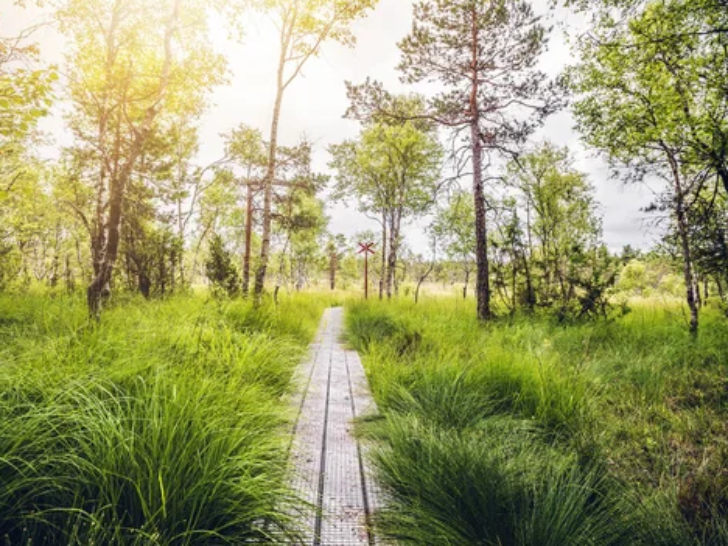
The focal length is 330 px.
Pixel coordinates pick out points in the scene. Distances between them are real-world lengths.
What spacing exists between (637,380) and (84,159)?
1627cm

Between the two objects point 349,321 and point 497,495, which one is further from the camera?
point 349,321

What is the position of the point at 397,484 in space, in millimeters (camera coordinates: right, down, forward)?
(216, 1424, 2254)

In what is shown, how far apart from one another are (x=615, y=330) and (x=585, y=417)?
603cm

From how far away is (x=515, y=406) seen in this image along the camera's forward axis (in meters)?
3.40

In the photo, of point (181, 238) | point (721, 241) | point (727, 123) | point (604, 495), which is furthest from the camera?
point (181, 238)

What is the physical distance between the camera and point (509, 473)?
82.5 inches

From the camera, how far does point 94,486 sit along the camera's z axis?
63.2 inches

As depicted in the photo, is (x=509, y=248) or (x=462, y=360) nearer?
(x=462, y=360)

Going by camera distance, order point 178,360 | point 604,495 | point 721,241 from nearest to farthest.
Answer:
point 604,495, point 178,360, point 721,241

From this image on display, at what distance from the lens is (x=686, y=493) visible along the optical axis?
2.41 meters

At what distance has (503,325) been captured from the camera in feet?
28.6

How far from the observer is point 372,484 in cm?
229

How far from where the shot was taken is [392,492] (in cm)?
220

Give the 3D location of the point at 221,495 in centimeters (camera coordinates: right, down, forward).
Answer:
(-75, 115, 169)

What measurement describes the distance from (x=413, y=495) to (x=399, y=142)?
15.8 m

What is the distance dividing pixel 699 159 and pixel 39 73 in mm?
7107

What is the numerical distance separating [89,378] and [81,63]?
13218 mm

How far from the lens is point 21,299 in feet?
24.6

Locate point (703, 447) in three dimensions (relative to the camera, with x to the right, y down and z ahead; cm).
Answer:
(307, 157, 313)

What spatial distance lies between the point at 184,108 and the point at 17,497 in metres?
12.9

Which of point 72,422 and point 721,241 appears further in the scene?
point 721,241

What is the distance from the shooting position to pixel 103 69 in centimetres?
997
